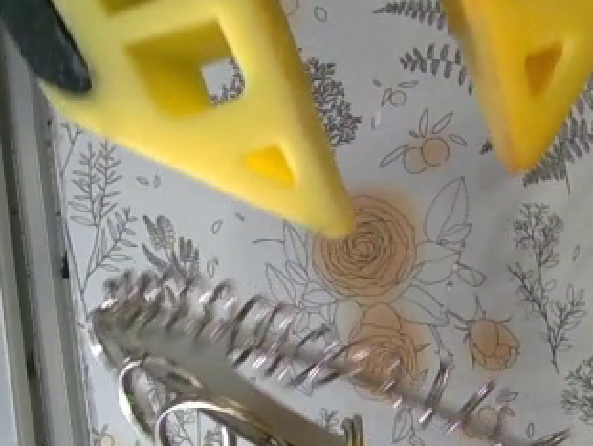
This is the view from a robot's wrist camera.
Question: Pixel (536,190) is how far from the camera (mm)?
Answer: 264 mm

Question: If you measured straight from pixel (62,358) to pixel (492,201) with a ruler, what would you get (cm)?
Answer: 17.2 cm

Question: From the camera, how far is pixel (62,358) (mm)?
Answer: 290 mm

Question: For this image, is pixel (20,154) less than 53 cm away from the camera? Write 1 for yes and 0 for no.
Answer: 1

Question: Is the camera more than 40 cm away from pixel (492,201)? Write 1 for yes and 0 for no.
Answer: 0

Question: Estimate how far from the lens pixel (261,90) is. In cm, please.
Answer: 8.3 cm

